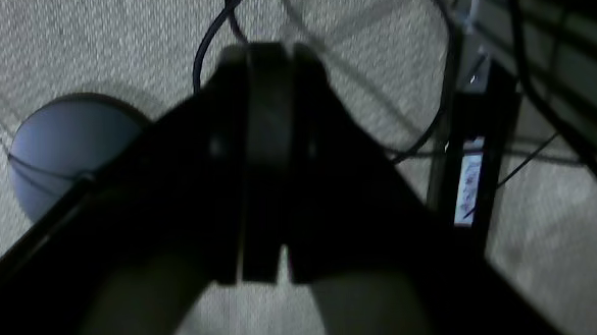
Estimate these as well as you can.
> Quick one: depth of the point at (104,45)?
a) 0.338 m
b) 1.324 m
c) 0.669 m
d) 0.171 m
c)
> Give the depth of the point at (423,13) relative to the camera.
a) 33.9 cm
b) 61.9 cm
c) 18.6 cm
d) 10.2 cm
b)
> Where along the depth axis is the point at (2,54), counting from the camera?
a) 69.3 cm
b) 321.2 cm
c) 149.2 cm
a)
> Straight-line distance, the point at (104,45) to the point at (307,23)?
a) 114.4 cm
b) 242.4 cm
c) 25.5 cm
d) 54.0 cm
c)
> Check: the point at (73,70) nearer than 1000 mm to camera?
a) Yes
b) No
a)
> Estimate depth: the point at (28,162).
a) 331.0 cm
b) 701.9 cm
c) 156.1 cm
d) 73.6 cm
d)
